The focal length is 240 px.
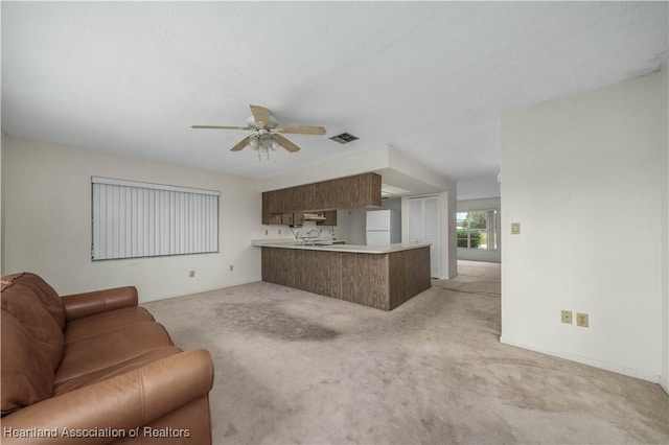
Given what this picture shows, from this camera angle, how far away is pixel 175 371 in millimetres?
1052

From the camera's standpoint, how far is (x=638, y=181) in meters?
1.92

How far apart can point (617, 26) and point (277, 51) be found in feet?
6.72

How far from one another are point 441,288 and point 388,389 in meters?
3.46

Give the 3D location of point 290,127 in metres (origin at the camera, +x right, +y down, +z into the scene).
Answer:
(-0.39, -0.84, 2.16)

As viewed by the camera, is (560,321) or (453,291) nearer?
(560,321)

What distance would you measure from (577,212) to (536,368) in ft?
4.54

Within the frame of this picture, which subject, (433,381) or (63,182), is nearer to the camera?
(433,381)

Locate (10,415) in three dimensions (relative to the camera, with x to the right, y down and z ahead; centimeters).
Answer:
(-104, 62, 79)

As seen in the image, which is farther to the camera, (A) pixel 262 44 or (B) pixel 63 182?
(B) pixel 63 182

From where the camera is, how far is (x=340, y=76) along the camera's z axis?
6.13ft

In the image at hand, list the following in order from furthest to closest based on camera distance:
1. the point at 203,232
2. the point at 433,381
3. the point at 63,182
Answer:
the point at 203,232 → the point at 63,182 → the point at 433,381

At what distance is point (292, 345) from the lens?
248cm

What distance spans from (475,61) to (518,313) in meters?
2.32

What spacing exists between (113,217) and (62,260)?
800 millimetres

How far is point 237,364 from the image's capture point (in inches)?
84.0

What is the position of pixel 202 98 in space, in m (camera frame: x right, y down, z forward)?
(-1.17, -1.09, 2.15)

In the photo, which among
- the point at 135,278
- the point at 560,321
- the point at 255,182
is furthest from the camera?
the point at 255,182

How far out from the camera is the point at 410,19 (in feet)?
4.49

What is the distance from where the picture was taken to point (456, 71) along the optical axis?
5.99 feet

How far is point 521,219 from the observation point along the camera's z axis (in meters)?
2.41

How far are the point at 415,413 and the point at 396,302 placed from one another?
219cm

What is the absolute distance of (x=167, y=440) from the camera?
1.07m
